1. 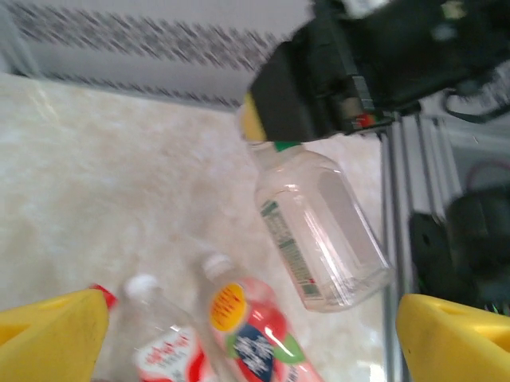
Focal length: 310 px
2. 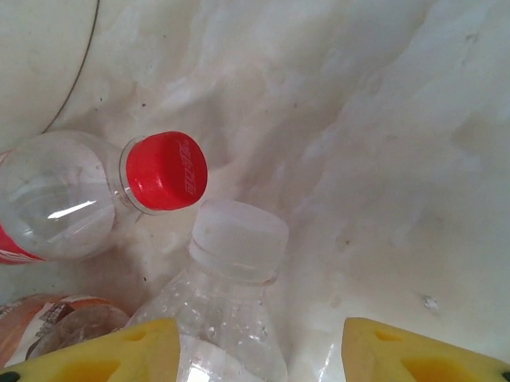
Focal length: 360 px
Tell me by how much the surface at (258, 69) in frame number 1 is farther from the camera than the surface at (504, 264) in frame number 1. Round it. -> ~12 inches.
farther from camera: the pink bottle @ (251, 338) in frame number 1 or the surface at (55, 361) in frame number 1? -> The pink bottle @ (251, 338) in frame number 1.
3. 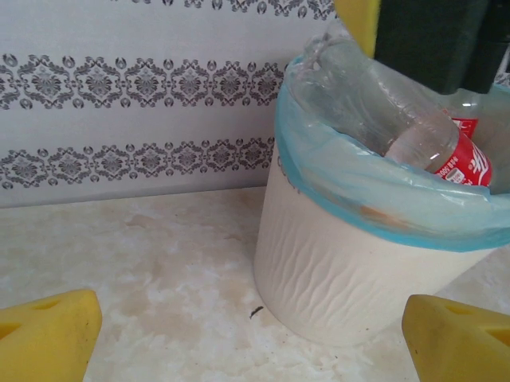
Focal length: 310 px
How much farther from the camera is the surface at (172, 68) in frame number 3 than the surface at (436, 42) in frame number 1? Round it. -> 11 inches.
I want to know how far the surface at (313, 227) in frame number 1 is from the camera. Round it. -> ~8 inches.
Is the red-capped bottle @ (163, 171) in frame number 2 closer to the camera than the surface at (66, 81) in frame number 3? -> Yes.
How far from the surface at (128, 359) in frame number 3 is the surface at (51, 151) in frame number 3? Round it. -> ~12 inches.
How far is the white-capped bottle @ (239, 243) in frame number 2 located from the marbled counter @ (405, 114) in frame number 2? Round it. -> ~3 inches.
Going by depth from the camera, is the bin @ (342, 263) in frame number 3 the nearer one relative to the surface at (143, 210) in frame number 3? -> Yes.
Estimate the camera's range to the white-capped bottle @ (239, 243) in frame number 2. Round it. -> ~4 inches.
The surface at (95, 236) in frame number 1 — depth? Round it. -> ~15 inches.
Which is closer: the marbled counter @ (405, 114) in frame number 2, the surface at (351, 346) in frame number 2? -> The surface at (351, 346) in frame number 2.
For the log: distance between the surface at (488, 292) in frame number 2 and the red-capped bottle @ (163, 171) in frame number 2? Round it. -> ~5 inches.
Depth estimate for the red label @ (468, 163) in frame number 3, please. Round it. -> ~10 inches.
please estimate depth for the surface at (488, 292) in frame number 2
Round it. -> ~4 inches.
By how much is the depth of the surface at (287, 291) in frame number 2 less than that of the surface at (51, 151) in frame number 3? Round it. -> 12 inches.
